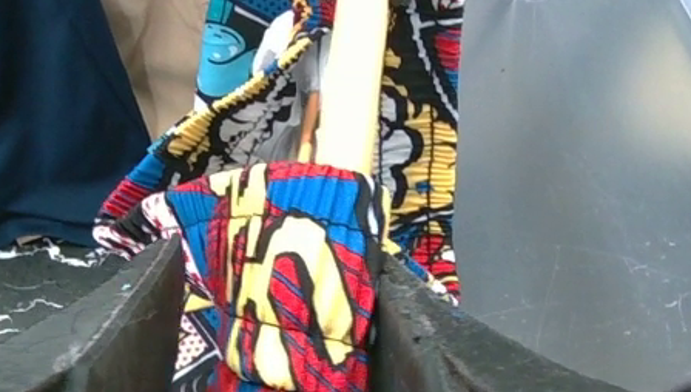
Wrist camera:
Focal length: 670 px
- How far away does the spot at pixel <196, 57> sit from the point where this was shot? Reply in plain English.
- 543 mm or so.
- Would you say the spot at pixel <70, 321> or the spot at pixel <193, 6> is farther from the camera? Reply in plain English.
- It would be the spot at pixel <193, 6>.
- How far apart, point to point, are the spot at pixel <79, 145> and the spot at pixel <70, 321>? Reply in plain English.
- approx 463 mm
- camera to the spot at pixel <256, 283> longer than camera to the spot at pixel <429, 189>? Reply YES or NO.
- NO
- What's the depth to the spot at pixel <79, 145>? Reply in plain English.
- About 517 mm from the camera.
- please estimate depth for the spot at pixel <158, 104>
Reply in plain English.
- It's about 562 mm away.
